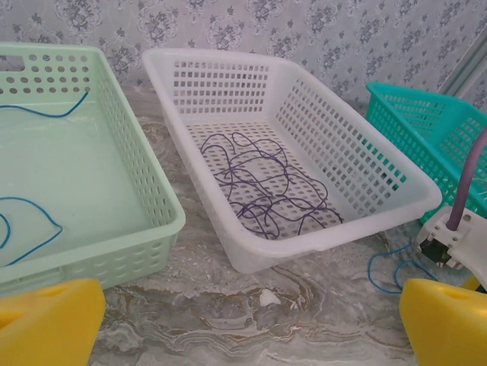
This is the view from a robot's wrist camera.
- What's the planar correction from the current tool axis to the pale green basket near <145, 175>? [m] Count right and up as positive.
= (-0.106, -0.050)
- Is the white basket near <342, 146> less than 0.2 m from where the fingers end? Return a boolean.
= false
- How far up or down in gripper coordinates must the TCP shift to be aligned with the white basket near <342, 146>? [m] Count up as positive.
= -0.065
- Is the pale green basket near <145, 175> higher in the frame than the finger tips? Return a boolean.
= true
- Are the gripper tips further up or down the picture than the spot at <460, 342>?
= up
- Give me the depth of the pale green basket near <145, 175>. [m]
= 0.299
